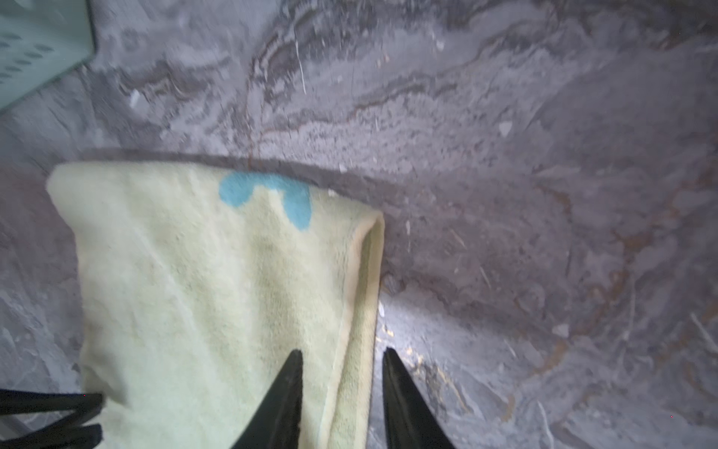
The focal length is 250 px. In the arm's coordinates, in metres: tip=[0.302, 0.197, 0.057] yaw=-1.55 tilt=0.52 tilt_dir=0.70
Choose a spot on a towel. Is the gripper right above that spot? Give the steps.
Towel: pixel (228, 265)
Spot straight below the gripper: (366, 315)
Error right in the image ~ -0.082 m
Error up in the image ~ 0.022 m
Image right, in the arm's axes = (cos(yaw), sin(yaw)) = (cos(-1.55), sin(-1.55)) = (0.021, -1.000)
Image up, in the arm's axes = (-sin(yaw), cos(yaw)) = (1.000, 0.021)
Move = error right * image right + error up * image up = -0.082 * (0.021, -1.000) + 0.022 * (1.000, 0.021) = (0.020, 0.082) m
New position = tip + move = (0.302, 0.197) + (0.020, 0.082) = (0.322, 0.279) m
Length of the move = sqrt(0.020**2 + 0.082**2) = 0.084 m
Lined up (within 0.02 m)? 0.084 >= 0.02, so no
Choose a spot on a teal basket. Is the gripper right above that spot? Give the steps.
Teal basket: pixel (46, 31)
Spot straight below the gripper: (366, 315)
Error right in the image ~ -0.210 m
Error up in the image ~ 0.162 m
Image right, in the arm's axes = (cos(yaw), sin(yaw)) = (cos(-1.55), sin(-1.55)) = (0.021, -1.000)
Image up, in the arm's axes = (-sin(yaw), cos(yaw)) = (1.000, 0.021)
Move = error right * image right + error up * image up = -0.210 * (0.021, -1.000) + 0.162 * (1.000, 0.021) = (0.158, 0.213) m
New position = tip + move = (0.302, 0.197) + (0.158, 0.213) = (0.460, 0.410) m
Length of the move = sqrt(0.158**2 + 0.213**2) = 0.265 m
Lined up (within 0.02 m)? 0.265 >= 0.02, so no
